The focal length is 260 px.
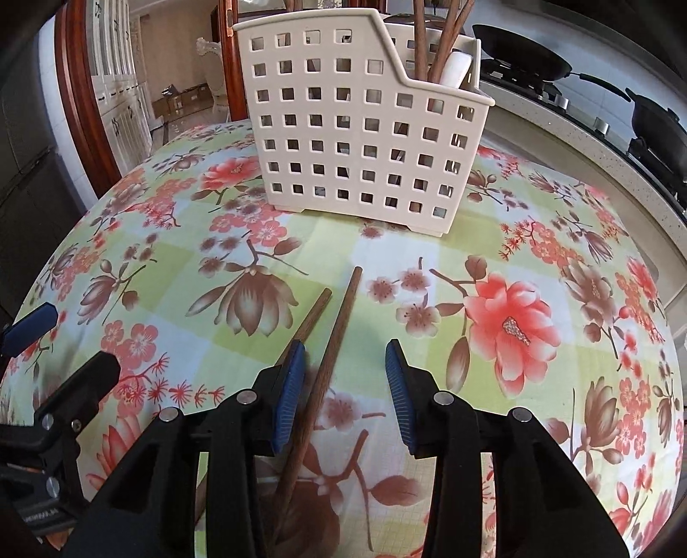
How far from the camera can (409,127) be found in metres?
0.13

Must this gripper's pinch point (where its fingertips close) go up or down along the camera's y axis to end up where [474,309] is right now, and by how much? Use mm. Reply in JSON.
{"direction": "up", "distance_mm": 21}

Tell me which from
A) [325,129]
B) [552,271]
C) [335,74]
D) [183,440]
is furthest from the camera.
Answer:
[552,271]

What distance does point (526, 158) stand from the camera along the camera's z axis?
39.5 centimetres

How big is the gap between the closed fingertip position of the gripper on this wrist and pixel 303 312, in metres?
0.04

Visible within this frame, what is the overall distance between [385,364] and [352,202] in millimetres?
112

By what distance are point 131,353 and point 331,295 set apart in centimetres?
13.7

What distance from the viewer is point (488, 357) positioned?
12.9cm

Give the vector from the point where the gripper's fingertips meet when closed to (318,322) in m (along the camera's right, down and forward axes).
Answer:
(-0.016, -0.015, 0.014)

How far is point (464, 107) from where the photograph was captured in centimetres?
10.9

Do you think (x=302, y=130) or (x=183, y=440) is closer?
(x=183, y=440)

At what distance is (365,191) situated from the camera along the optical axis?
17.1 centimetres

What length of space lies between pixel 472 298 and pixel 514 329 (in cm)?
3.5

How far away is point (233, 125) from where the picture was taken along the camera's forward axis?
0.36m

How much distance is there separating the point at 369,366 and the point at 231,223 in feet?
0.50

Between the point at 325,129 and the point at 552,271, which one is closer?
the point at 325,129

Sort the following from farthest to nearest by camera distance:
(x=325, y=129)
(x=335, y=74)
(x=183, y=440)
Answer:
(x=325, y=129) > (x=335, y=74) > (x=183, y=440)

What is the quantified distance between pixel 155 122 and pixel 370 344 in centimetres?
496.3

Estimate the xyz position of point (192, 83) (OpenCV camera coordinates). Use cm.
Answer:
(-304.8, -397.9, 346.5)

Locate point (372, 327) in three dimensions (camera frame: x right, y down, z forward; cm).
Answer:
(1.5, 2.4, 14.2)

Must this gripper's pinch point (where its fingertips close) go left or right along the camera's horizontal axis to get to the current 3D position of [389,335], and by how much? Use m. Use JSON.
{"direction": "right", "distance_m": 0.022}

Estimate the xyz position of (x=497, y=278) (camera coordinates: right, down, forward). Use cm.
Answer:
(10.7, -0.4, 16.5)

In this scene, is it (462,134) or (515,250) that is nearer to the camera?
(462,134)

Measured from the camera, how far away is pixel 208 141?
32.5cm

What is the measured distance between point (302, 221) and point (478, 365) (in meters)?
0.16

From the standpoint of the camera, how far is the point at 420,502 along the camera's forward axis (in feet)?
0.28

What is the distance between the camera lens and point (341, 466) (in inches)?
3.83
